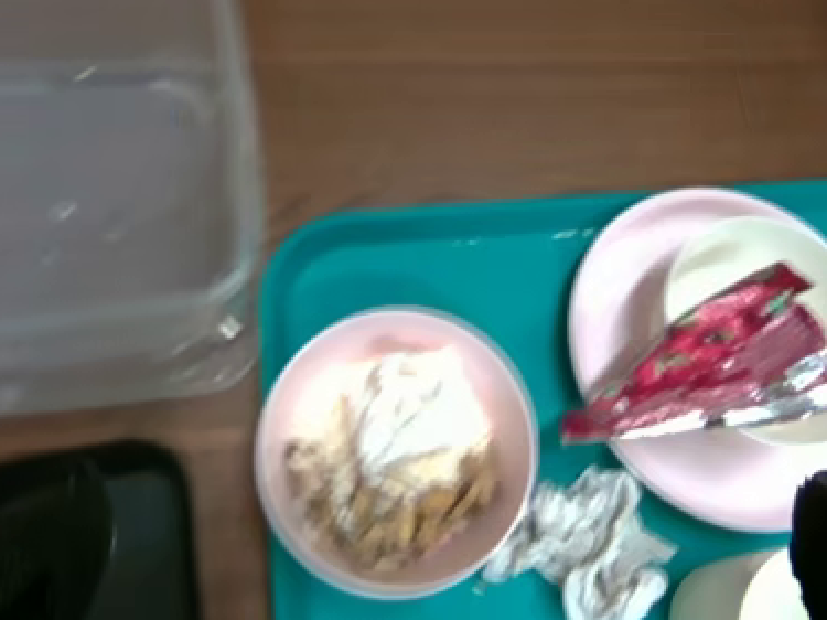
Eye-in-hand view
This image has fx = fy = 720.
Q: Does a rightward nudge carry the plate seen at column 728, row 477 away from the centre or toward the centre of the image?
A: away from the centre
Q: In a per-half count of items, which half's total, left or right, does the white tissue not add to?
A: left
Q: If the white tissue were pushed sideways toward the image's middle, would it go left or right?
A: left
